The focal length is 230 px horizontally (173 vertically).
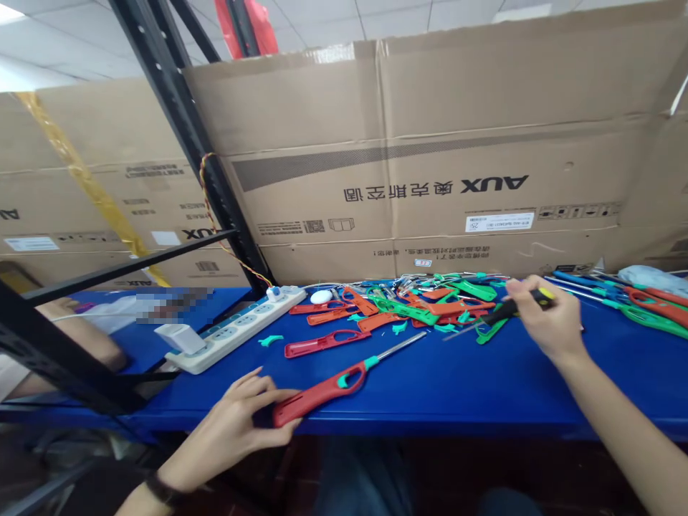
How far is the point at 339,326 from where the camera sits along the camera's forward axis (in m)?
0.47

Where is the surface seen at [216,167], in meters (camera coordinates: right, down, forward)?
(-0.267, -0.258, 0.543)

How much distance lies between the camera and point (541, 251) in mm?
498

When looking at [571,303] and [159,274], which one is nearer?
[571,303]

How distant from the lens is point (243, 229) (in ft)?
2.05

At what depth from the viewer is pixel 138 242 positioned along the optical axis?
2.400 ft

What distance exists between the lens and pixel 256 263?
0.68 meters

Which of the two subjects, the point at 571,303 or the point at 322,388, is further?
the point at 322,388

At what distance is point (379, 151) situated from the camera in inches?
17.95

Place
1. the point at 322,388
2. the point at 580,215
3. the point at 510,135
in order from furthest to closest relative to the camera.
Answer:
the point at 580,215 > the point at 510,135 > the point at 322,388

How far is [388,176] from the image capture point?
1.562ft

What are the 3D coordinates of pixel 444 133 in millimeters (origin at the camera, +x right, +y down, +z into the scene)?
(190, -308, 408)

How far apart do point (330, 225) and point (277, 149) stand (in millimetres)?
227

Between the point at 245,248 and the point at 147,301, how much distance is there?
315mm

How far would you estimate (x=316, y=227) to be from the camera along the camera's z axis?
57.6 cm

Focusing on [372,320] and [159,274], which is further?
[159,274]

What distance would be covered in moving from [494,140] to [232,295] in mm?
797

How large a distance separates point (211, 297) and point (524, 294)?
76.0 cm

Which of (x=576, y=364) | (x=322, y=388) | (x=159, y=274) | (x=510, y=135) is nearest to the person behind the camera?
(x=576, y=364)

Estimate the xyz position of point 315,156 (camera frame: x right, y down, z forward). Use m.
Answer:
(-0.055, -0.278, 0.491)

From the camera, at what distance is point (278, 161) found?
1.679ft

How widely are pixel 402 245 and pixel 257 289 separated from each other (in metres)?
0.45

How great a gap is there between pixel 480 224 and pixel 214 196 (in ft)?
2.04
